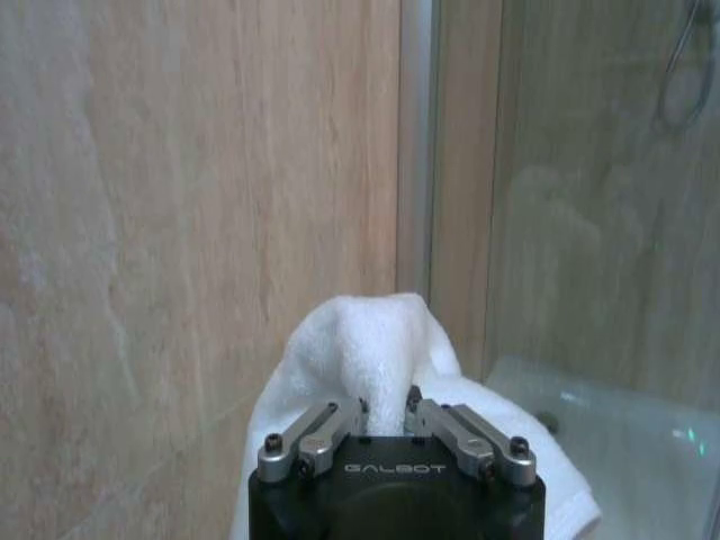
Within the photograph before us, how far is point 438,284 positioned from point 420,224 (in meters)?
0.069

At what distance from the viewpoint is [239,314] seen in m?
0.289

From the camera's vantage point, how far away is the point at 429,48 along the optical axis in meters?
0.451

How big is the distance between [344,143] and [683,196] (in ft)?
1.621

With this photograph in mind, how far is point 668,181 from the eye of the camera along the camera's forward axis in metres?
0.516

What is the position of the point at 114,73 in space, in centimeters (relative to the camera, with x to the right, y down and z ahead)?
(-13.5, -8.3, 19.8)

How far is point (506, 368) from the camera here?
0.606m

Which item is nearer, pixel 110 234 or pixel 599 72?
pixel 110 234

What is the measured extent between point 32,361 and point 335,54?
28.7 cm

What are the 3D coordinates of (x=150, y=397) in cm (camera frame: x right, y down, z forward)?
(-13.8, 5.9, 23.8)

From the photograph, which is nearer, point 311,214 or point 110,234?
point 110,234

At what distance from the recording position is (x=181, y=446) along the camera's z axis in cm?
26.1

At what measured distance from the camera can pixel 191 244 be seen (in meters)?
0.248

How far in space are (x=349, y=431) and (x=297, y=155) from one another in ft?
0.724

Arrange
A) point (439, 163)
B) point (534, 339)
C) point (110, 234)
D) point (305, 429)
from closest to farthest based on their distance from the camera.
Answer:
point (305, 429) → point (110, 234) → point (439, 163) → point (534, 339)

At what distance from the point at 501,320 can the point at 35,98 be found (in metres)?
0.578

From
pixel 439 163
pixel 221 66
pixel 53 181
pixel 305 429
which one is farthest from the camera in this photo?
pixel 439 163

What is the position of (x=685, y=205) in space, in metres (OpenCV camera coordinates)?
(0.460, -0.076, 0.514)

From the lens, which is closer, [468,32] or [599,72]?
[468,32]

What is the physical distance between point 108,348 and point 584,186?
1.997 feet

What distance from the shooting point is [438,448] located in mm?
134

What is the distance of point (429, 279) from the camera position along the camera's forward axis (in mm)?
513

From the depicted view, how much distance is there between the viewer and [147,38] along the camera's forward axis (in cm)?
21.0
